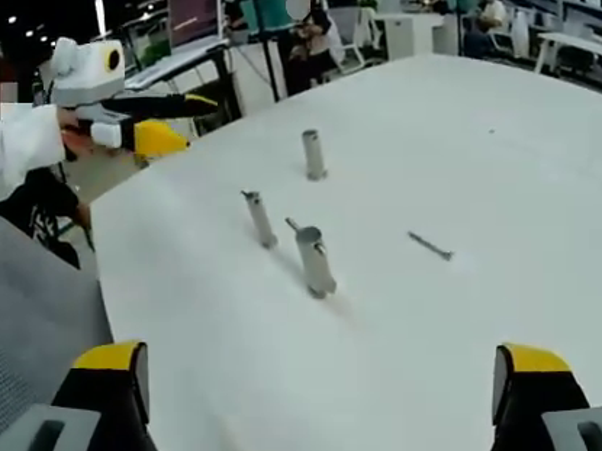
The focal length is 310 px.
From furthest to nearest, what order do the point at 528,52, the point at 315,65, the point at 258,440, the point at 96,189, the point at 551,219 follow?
the point at 528,52
the point at 96,189
the point at 315,65
the point at 551,219
the point at 258,440

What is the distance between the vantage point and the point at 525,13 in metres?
2.912

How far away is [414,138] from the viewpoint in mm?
442

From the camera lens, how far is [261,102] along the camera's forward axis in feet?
6.981

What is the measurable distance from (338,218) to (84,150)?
29.5 centimetres

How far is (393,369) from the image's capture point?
0.640ft

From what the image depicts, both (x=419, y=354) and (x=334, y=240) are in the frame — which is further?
(x=334, y=240)

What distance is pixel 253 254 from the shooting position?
31.6 centimetres

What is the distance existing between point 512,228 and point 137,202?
0.533m

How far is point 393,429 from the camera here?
0.161 metres

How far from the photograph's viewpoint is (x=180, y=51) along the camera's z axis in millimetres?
795

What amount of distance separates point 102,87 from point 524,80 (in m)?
0.940

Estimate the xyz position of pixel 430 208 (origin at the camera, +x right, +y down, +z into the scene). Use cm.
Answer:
(14.1, -1.8, 31.5)

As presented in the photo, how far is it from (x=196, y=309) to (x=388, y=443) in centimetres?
20.1

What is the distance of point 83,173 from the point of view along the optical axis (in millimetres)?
3004

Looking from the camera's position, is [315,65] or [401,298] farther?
[315,65]

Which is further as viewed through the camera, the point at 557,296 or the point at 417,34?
the point at 417,34

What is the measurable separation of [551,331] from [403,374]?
129 millimetres

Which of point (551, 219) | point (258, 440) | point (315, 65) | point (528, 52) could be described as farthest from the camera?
point (528, 52)

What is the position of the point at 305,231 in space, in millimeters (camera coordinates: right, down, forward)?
(3, 4, 227)

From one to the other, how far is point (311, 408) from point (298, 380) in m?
0.024

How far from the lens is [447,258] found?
0.258 metres

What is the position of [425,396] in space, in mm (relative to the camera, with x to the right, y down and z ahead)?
(83, 117, 173)
